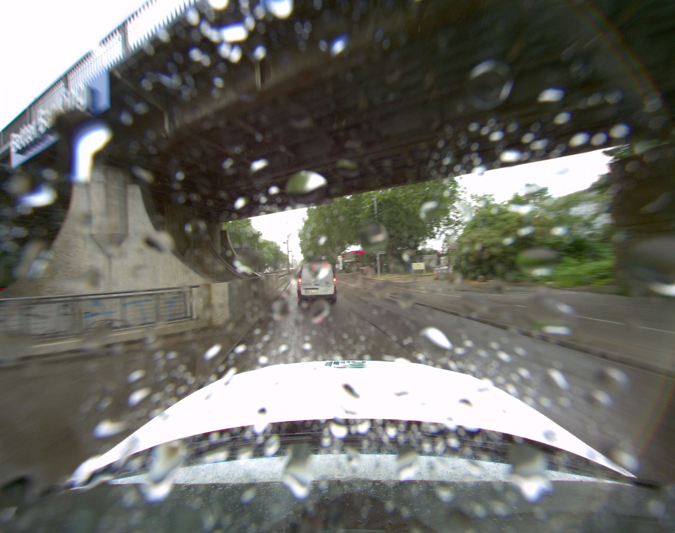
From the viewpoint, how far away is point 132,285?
7964 mm

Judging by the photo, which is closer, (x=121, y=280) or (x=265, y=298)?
(x=121, y=280)

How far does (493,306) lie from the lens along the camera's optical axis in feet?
27.3

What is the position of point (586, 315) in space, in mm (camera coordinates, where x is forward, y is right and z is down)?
(6332, 6130, 1239)

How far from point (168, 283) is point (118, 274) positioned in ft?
4.73

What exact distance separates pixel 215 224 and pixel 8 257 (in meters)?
11.5

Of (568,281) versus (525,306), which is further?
(568,281)

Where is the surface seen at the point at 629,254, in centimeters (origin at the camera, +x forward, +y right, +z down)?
(851, 969, -35)

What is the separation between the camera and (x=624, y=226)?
8681 mm

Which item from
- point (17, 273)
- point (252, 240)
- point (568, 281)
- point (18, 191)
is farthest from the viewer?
point (252, 240)

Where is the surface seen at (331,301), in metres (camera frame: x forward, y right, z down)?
(10.47, -0.47, 1.51)

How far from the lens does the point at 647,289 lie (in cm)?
811

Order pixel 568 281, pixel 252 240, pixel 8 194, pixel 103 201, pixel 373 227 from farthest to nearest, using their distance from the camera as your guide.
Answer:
pixel 252 240
pixel 373 227
pixel 8 194
pixel 568 281
pixel 103 201

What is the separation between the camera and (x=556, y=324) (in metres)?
5.74

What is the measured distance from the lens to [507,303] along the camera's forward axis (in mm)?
8764

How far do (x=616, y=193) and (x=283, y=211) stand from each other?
15.5 metres

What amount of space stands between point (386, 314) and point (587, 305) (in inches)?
231

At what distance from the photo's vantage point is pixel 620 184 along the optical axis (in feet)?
28.6

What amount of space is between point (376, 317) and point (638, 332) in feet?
18.2

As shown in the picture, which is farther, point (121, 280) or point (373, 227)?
point (373, 227)

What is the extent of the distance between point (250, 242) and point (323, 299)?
69701mm

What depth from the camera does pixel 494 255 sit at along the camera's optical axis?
16.2 m

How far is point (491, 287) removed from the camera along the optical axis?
1371 centimetres
